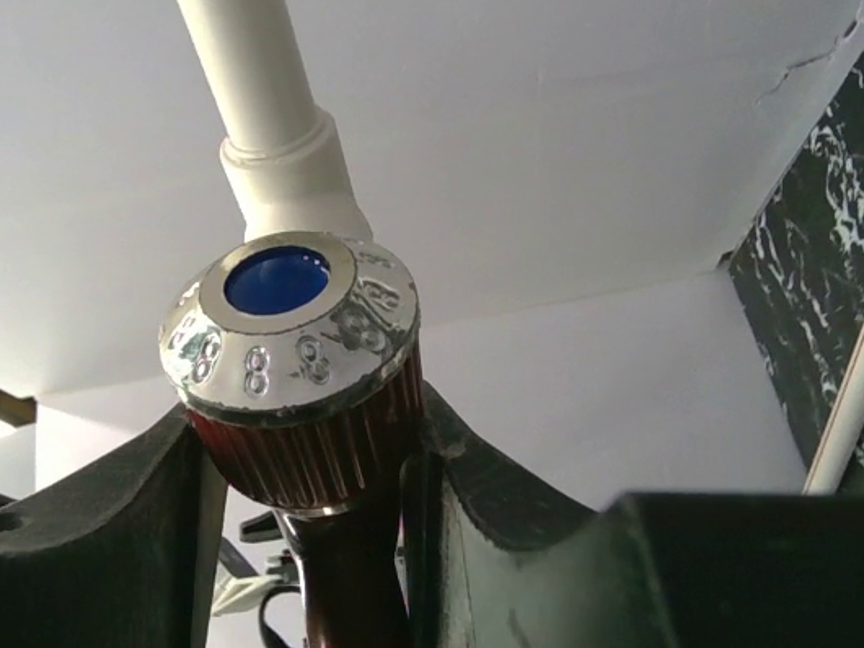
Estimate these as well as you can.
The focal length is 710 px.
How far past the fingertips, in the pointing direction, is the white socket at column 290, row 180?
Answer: 59 millimeters
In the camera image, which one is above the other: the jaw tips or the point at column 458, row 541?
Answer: the jaw tips
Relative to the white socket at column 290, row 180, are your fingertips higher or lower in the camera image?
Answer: lower
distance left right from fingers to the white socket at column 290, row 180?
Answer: left 7 millimeters
